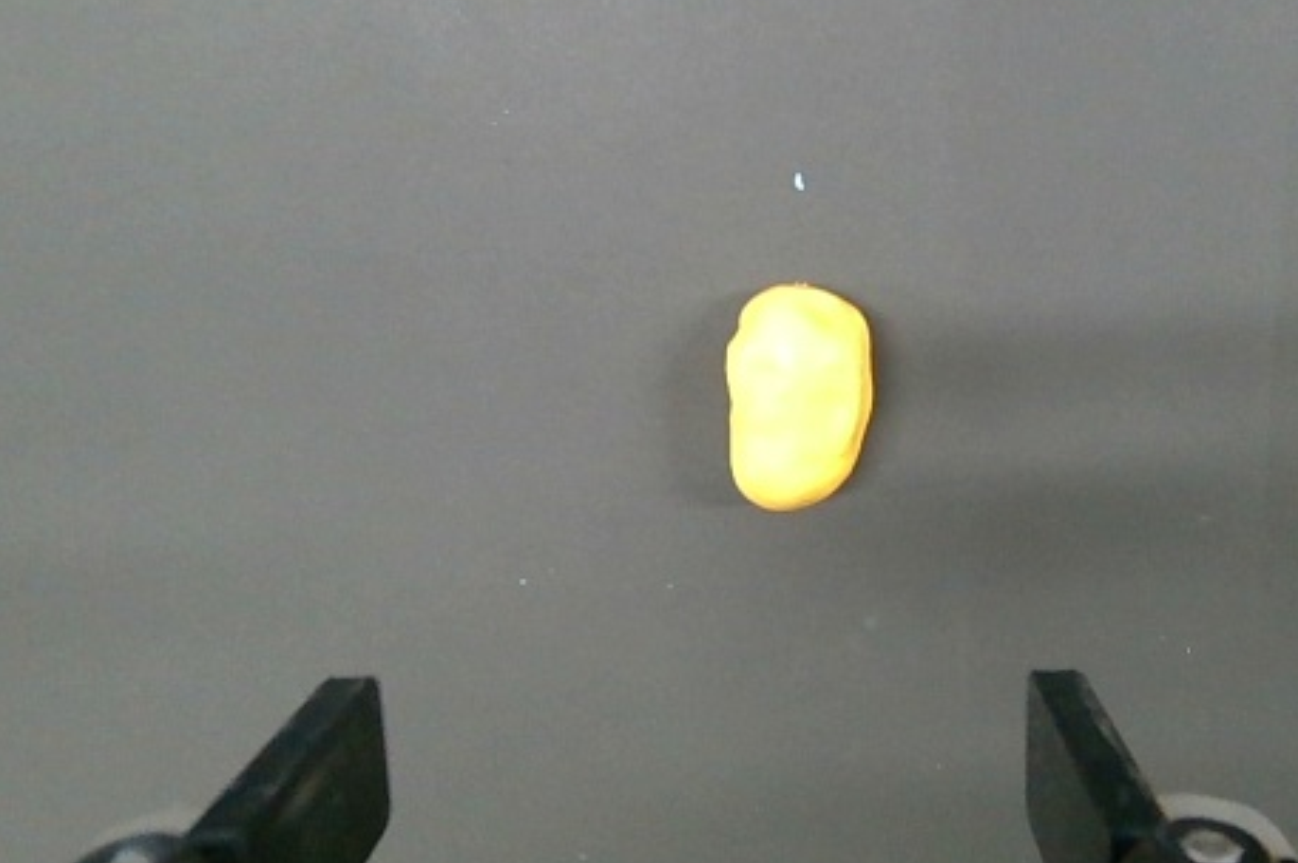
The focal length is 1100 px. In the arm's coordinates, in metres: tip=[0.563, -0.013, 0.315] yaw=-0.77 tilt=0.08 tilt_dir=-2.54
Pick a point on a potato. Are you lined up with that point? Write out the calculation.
Potato: pixel (796, 396)
Spot straight below the gripper: (763, 376)
Gap right in the picture ≈ 0.013 m
Gap up in the picture ≈ -0.007 m
Picture right, in the arm's axes = (cos(yaw), sin(yaw)) = (cos(-0.77), sin(-0.77)) = (0.718, -0.696)
Picture up, in the arm's axes = (-sin(yaw), cos(yaw)) = (0.696, 0.718)
Move = gap right * picture right + gap up * picture up = 0.013 * (0.718, -0.696) + (-0.007) * (0.696, 0.718) = (0.004, -0.014) m
Goal = tip + move = (0.563, -0.013) + (0.004, -0.014) = (0.567, -0.027) m
Distance to move = sqrt(0.004^2 + (-0.014)^2) = 0.015 m
Lined up (within 0.02 m)? 0.015 < 0.02, so yes
